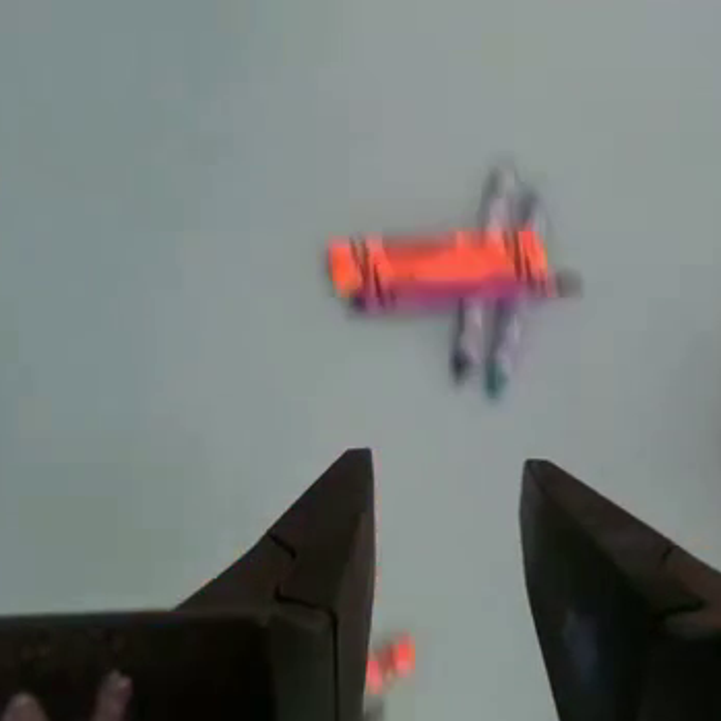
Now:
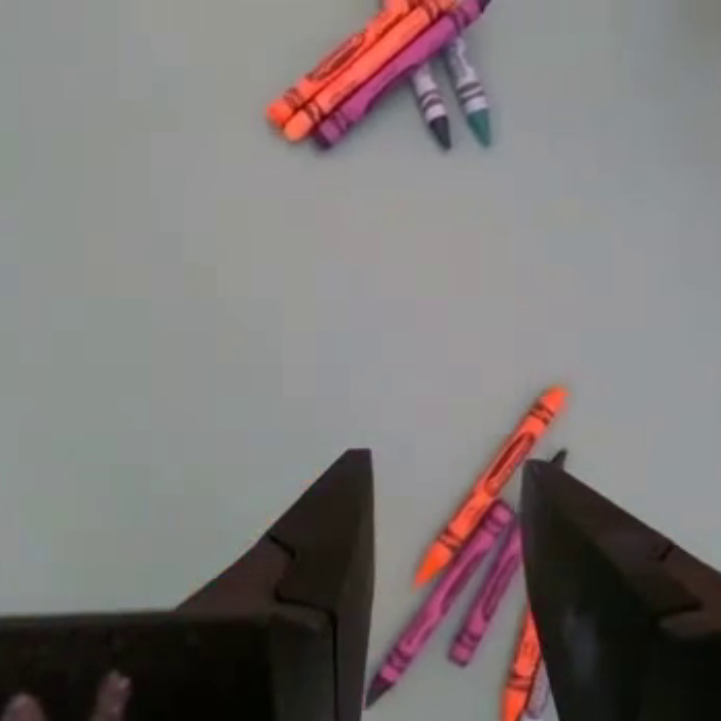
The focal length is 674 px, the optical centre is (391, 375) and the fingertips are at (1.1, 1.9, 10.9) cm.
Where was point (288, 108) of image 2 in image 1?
[350, 259]
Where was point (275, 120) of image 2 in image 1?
[331, 263]
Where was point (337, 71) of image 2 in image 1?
[412, 261]
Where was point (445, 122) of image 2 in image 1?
[468, 364]
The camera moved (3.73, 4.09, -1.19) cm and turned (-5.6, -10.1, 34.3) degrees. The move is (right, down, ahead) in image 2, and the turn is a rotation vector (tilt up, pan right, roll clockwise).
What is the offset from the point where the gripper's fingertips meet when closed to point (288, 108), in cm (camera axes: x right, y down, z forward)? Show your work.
In image 1: (350, 259)
Lens distortion: small
With the camera's turn undone = (350, 259) rotated by (5.6, 10.1, -34.3) degrees = (384, 204)
Parallax in x = 384 - 288 = 96 px
Pixels from centre = 384 - 391 = -7 px
Depth = (focal length * move right - pixels from centre * move ahead) / parallax = (674 * 3.73 - (-7) * (-1.19)) / 96 = (2514.02 - 8.33) / 96 = 2505.69 / 96 = 26.1 cm
Right of the camera = (x - centre x) * depth / focal length = (288 - 391) * 26.1 / 674 = -4.0 cm
Down from the camera = (y - centre y) * depth / focal length = (108 - 375) * 26.1 / 674 = -10.3 cm
From the fingertips = (right, down, depth) - fingertips = (-4.0, -10.3, 26.1) - (1.1, 1.9, 10.9) = (-5.1, -12.2, 15.2) cm
Between the fingers? no
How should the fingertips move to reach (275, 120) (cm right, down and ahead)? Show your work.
In image 1: (331, 263)
Lens distortion: small
With the camera's turn undone = (331, 263) rotated by (5.6, 10.1, -34.3) degrees = (370, 219)
Parallax in y = 219 - 120 = 99 px
Pixels from centre = 219 - 375 = -156 px
Depth = (focal length * move down - pixels from centre * move ahead) / parallax = (674 * 4.09 - (-156) * (-1.19)) / 99 = (2756.66 - 185.64) / 99 = 2571.02 / 99 = 26.0 cm
Right of the camera = (x - centre x) * depth / focal length = (275 - 391) * 26.0 / 674 = -4.5 cm
Down from the camera = (y - centre y) * depth / focal length = (120 - 375) * 26.0 / 674 = -9.8 cm
From the fingertips = (right, down, depth) - fingertips = (-4.5, -9.8, 26.0) - (1.1, 1.9, 10.9) = (-5.6, -11.7, 15.1) cm
Between the fingers? no
